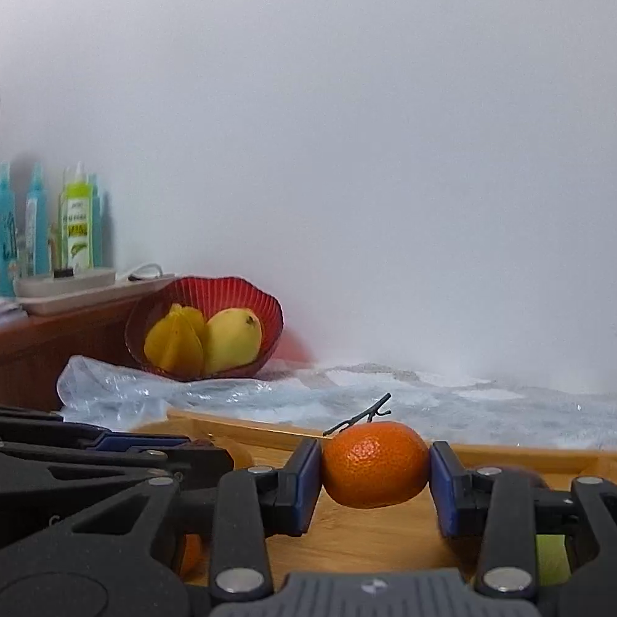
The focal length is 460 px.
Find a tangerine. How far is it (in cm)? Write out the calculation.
Location: (374, 466)
Edge pixels: (326, 491), (418, 434)
Size in the image = √((418 - 326)² + (491 - 434)²) = 108 px
True size ≈ 3.3 cm
Depth = focal length × true size / size in the image = 460 × 3.3 / 108 = 14.1 cm
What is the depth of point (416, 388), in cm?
56.0
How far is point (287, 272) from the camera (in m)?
0.703
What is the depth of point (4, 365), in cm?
39.0
